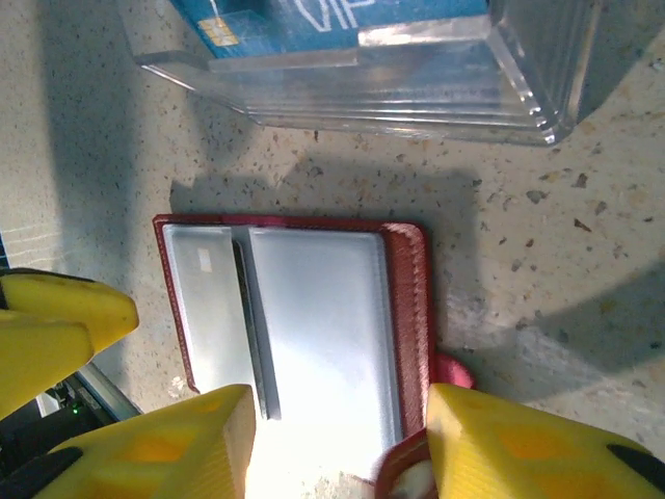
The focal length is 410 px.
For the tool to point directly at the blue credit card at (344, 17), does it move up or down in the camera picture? up
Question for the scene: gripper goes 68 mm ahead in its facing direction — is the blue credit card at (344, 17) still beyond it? no
